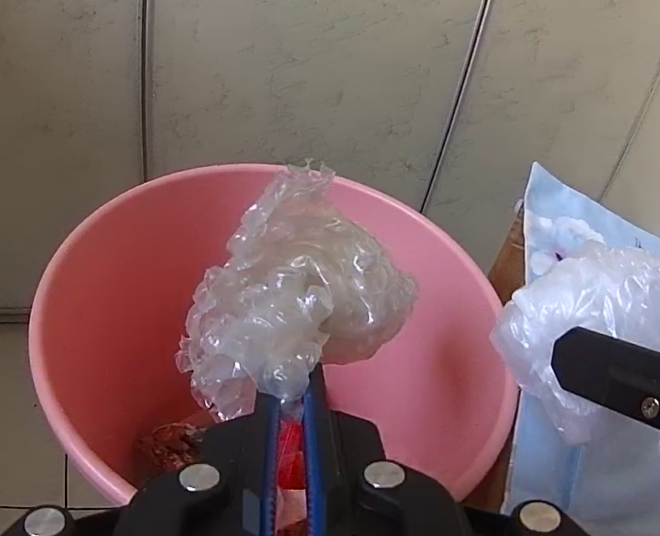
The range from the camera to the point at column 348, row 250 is 13.5 centimetres.
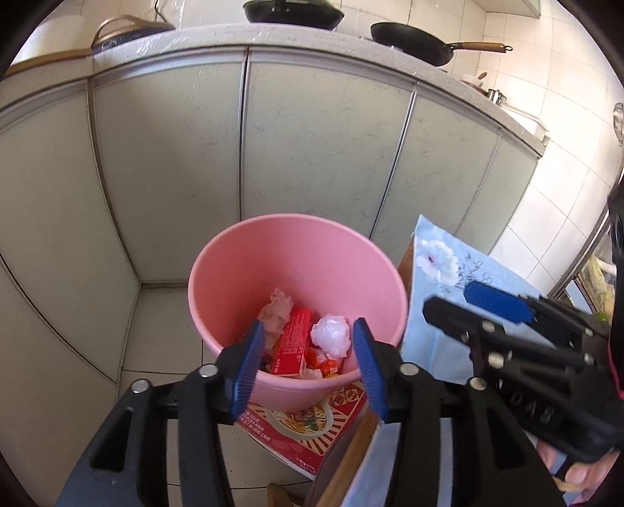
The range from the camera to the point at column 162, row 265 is 65.3 centimetres.
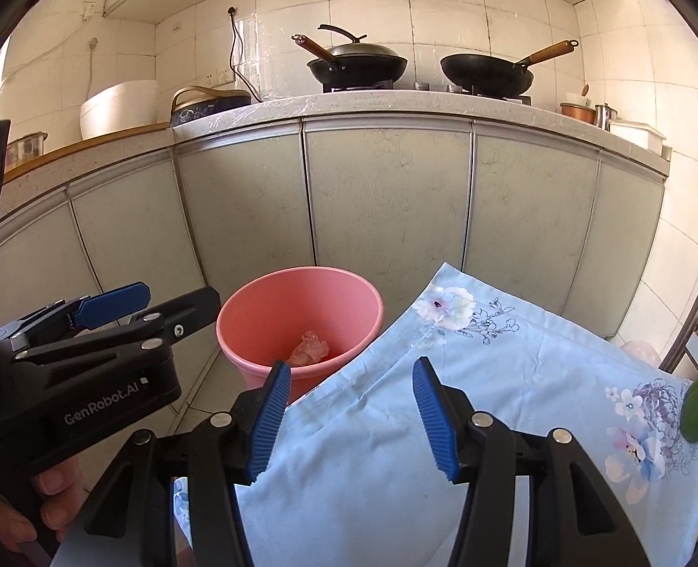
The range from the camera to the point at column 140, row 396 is 6.7 centimetres.
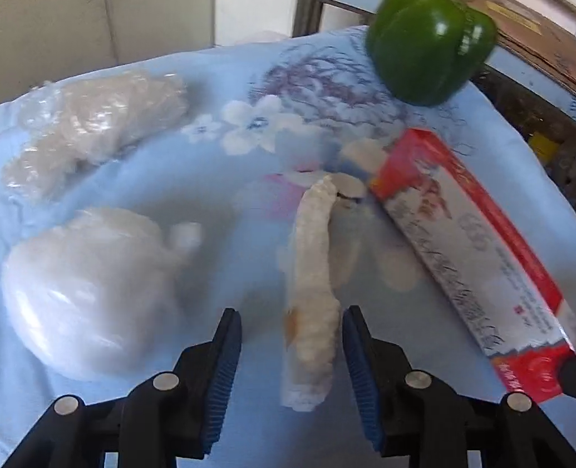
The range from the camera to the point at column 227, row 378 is 9.7 centimetres.
